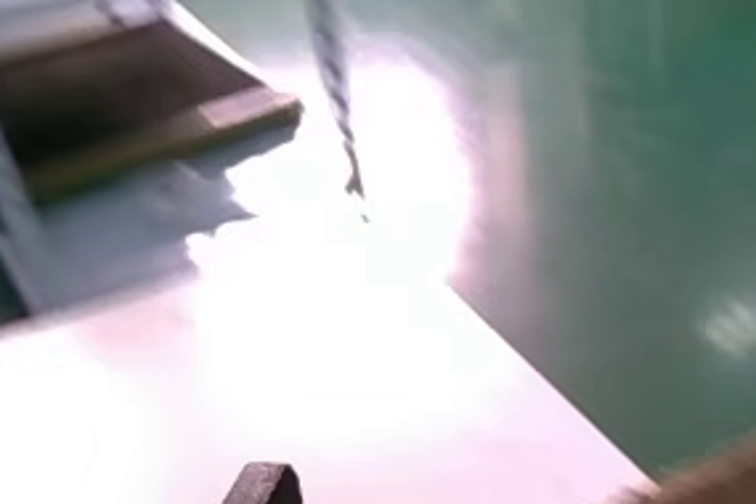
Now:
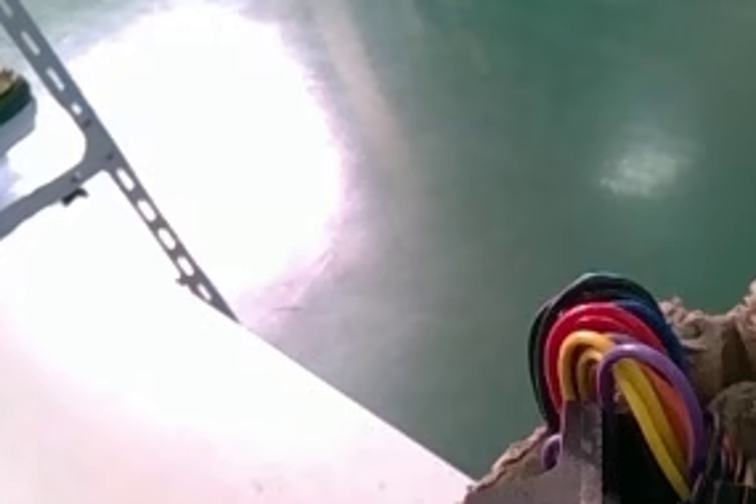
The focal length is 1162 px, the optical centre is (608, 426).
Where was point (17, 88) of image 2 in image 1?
[291, 108]
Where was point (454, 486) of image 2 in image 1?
[634, 476]
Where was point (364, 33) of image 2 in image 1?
[554, 139]
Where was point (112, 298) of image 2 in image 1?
[408, 289]
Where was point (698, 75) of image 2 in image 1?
out of view
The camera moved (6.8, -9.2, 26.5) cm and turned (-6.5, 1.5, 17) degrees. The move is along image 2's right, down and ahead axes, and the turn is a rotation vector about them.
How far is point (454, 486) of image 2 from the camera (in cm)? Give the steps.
In image 1: (634, 476)
Lens distortion: small
With the camera's turn undone = (634, 476) rotated by (6.5, -1.5, -17) degrees = (598, 341)
Parallax in y = 341 - 486 = -145 px
Pixels from centre = 341 - 426 = -85 px
Depth = (focal length · move down - pixels from centre · move ahead) / parallax = (1162 · (-9.2) - (-85) · 26.5) / (-145) = (-10690.4 - (-2252.5)) / (-145) = -8437.9 / (-145) = 58.2 cm
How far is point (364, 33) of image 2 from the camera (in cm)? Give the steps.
In image 1: (554, 139)
Lens distortion: small
With the camera's turn undone = (554, 139) rotated by (6.5, -1.5, -17) degrees = (417, 30)
Parallax in x = 417 - 364 = 53 px
Pixels from centre = 417 - 608 = -191 px
Depth = (focal length · move right - pixels from centre · move ahead) / parallax = (1162 · 6.8 - (-191) · 26.5) / 53 = (7901.6 - (-5061.5)) / 53 = 12963.1 / 53 = 244.6 cm
